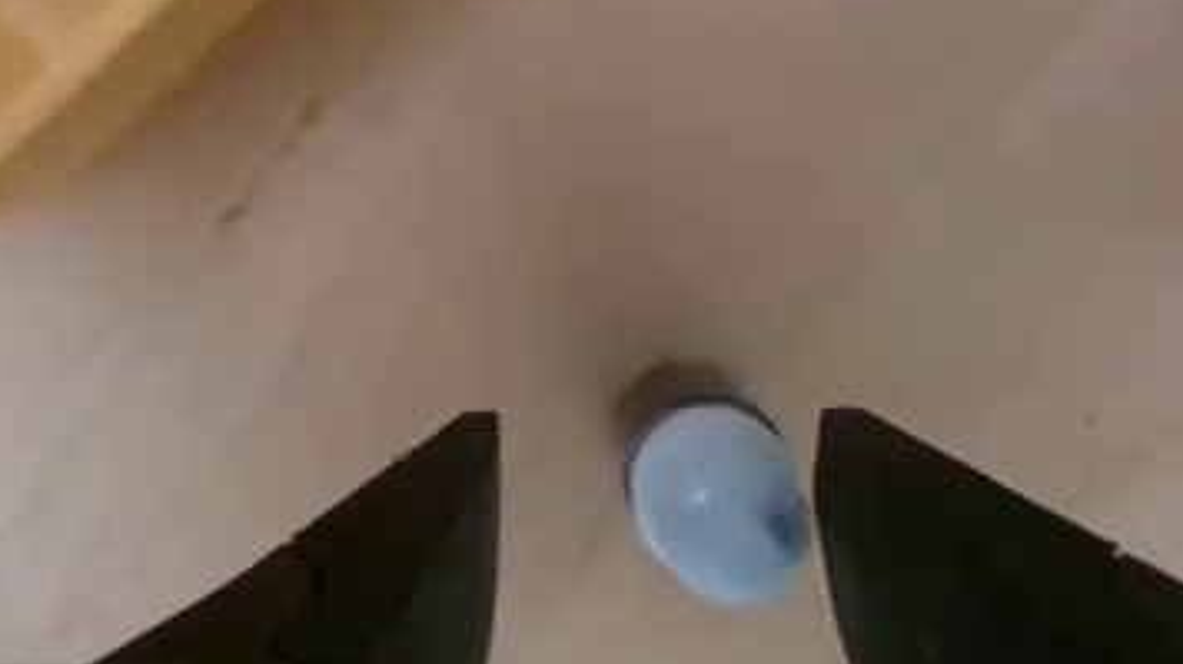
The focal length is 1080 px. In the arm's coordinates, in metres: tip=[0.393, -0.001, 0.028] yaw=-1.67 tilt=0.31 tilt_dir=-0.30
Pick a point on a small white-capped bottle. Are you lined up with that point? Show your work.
Small white-capped bottle: pixel (712, 493)
Where the gripper would land: (619, 448)
Gap right in the image ≈ 0.008 m
Gap up in the image ≈ -0.003 m
Image right, in the arm's axes = (cos(yaw), sin(yaw)) = (cos(-1.67), sin(-1.67)) = (-0.099, -0.995)
Image up, in the arm's axes = (-sin(yaw), cos(yaw)) = (0.995, -0.099)
Move = gap right × image right + gap up × image up = 0.008 × (-0.099, -0.995) + (-0.003) × (0.995, -0.099) = (-0.004, -0.008) m
Goal = tip + move = (0.393, -0.001) + (-0.004, -0.008) = (0.389, -0.009) m
Distance to move = √((-0.004)² + (-0.008)²) = 0.009 m
Lined up (within 0.02 m)? 0.009 < 0.02, so yes
